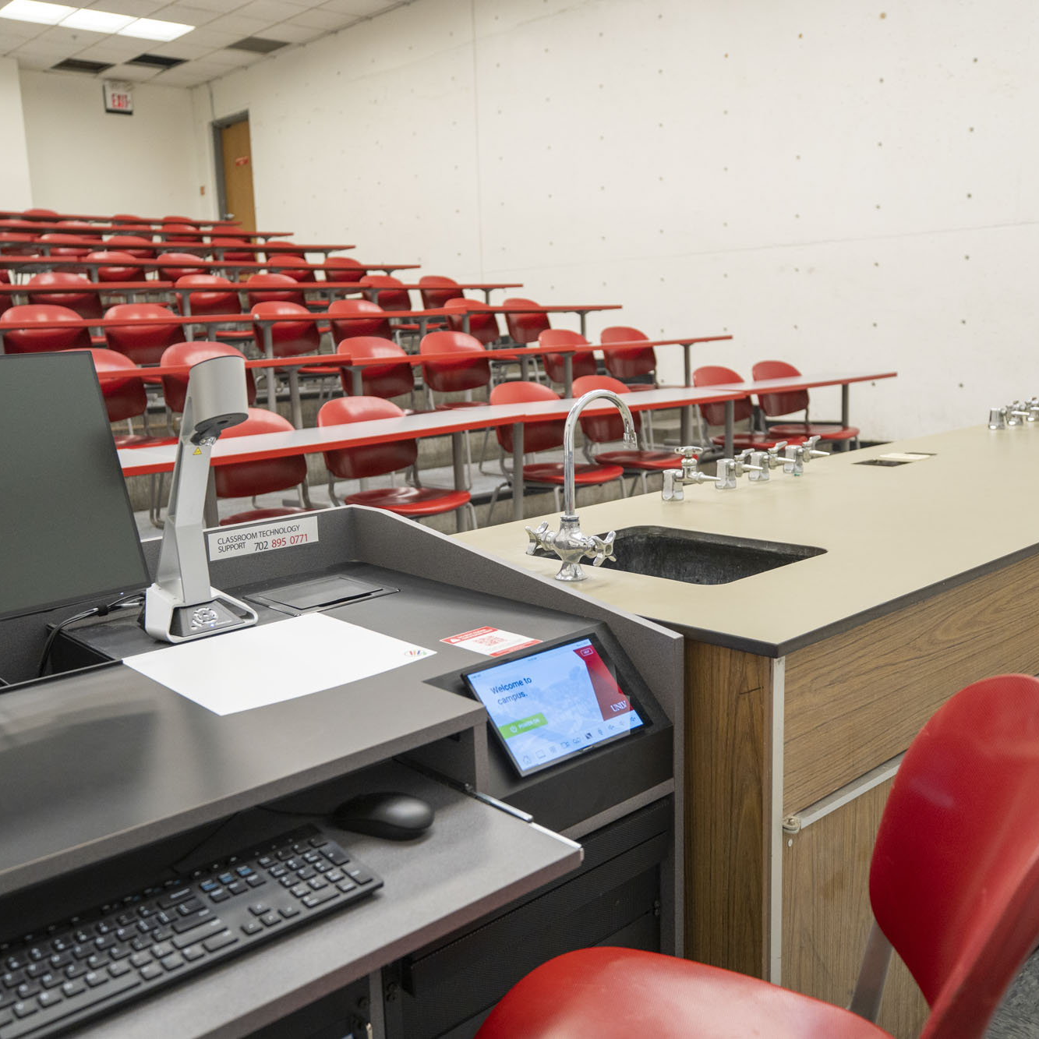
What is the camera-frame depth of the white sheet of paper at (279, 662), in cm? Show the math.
Opposite edges: (124, 662), (434, 651)
Physical span across the view ≈ 36.8 cm
Span in the image = √((434 - 124)² + (662 - 651)²) = 310 px
Focal length ≈ 1000 px
Depth = focal length · physical span / span in the image = 1000 · 36.8 / 310 = 118.7 cm
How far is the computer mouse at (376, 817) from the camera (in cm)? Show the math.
Opposite edges: (335, 808), (431, 825)
Physical span across the view ≈ 9.3 cm
Span in the image = √((431 - 335)² + (825 - 808)²) = 97 px
Depth = focal length · physical span / span in the image = 1000 · 9.3 / 97 = 95.9 cm
